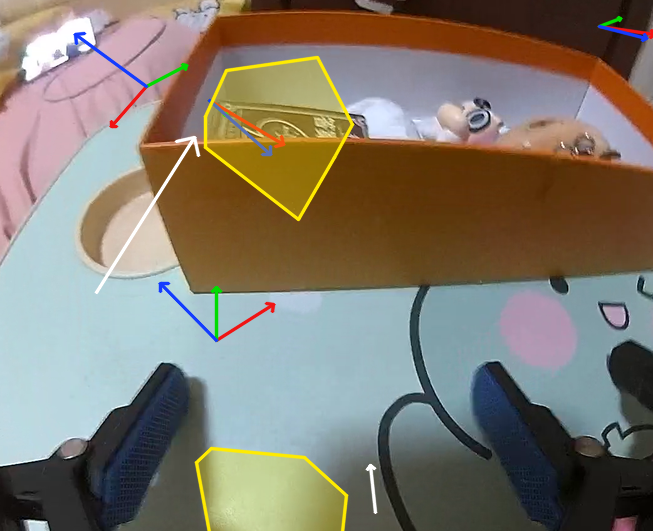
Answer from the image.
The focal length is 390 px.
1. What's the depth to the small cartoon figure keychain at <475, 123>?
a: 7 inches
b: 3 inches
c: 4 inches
a: 7 inches
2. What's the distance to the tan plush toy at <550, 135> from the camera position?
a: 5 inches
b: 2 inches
a: 5 inches
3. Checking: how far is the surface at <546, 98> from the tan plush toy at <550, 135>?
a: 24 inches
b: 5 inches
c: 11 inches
b: 5 inches
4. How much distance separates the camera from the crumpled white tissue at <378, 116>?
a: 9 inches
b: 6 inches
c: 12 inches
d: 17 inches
b: 6 inches
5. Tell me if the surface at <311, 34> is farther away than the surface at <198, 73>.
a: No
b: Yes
b: Yes
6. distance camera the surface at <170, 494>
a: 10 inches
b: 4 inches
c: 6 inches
b: 4 inches
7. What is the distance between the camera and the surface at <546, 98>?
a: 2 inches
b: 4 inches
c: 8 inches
c: 8 inches
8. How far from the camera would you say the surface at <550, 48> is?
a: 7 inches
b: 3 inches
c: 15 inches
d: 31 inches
a: 7 inches
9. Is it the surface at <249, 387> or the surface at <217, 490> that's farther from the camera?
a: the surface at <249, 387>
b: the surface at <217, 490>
a: the surface at <249, 387>
